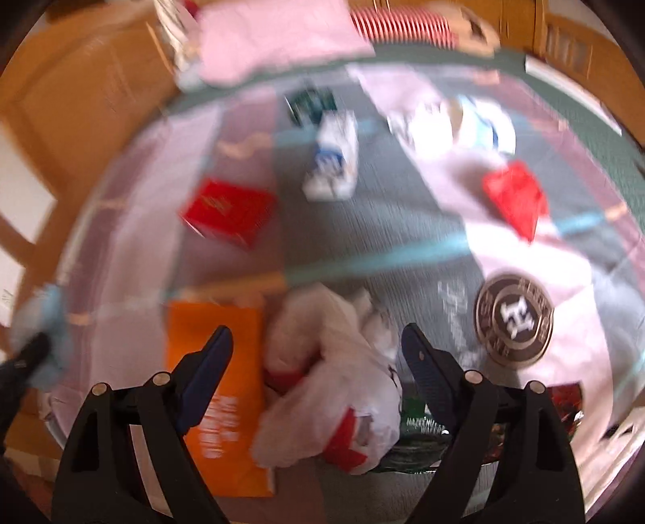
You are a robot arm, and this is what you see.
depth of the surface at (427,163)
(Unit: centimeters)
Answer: Approximately 24 cm.
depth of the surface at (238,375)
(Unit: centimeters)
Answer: Approximately 13 cm.
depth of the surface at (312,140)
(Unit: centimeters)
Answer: Approximately 28 cm.
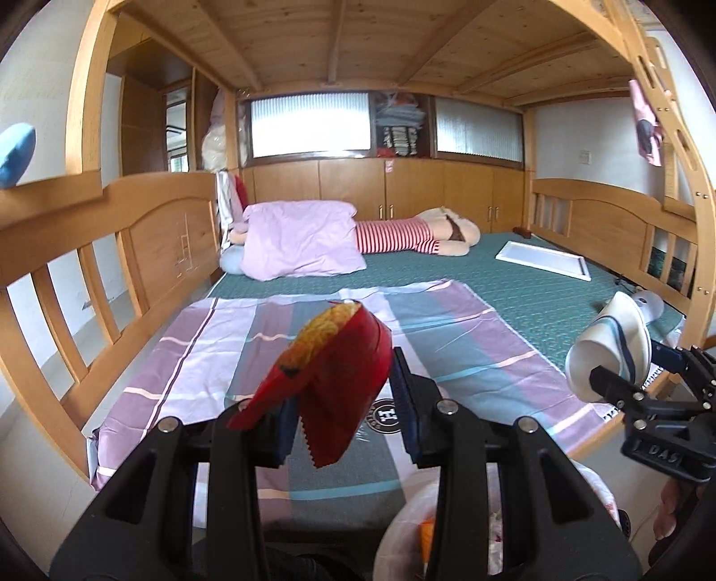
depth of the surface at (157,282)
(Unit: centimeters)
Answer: Approximately 66 cm.
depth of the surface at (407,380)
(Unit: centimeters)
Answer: Approximately 9 cm.
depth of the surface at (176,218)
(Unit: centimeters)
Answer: Approximately 77 cm.
